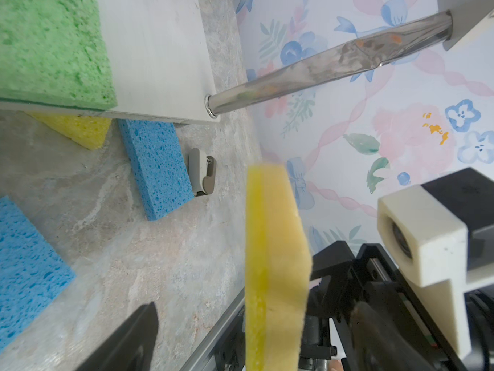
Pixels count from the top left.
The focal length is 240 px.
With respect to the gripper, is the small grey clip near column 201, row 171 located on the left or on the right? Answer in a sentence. Horizontally, the small grey clip near column 201, row 171 is offset from the gripper to the left.
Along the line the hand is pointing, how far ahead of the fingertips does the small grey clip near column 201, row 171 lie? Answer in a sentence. The forward offset of the small grey clip near column 201, row 171 from the gripper's fingertips along the gripper's pointing direction is 26.1 cm.
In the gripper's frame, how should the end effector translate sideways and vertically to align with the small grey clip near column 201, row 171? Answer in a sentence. The sideways and vertical offset from the gripper's axis to the small grey clip near column 201, row 171 is 7.9 cm left and 7.1 cm down.
